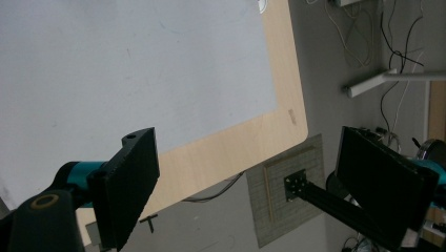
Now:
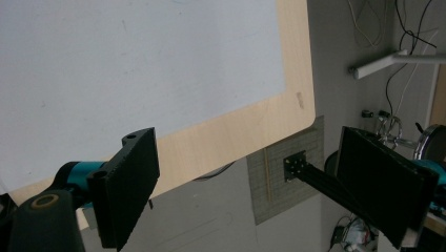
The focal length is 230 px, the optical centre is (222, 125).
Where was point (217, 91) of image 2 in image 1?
[213, 110]
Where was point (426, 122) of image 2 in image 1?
[424, 137]
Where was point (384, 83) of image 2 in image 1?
[378, 101]
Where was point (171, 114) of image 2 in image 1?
[171, 132]
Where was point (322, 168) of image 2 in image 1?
[323, 186]
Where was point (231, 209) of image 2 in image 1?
[234, 231]
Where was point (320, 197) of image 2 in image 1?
[323, 218]
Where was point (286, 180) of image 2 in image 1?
[288, 199]
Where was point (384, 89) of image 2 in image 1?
[379, 107]
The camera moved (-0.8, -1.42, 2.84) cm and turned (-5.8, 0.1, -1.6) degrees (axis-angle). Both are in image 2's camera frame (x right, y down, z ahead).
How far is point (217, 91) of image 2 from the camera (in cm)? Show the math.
In image 1: (213, 110)
Lens distortion: small
Without the rotation = (213, 110) rotated by (5.8, -0.1, 1.6) degrees = (213, 86)
Shift in y = 86 - 91 = -5 px, too small to triangulate
Depth by eye ~ 41.3 cm
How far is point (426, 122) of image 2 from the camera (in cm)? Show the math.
In image 1: (424, 137)
Lens distortion: small
Without the rotation = (424, 137) rotated by (5.8, -0.1, 1.6) degrees = (423, 119)
Shift in x = 423 - 426 = -3 px, too small to triangulate
Depth by eye ~ 211.5 cm
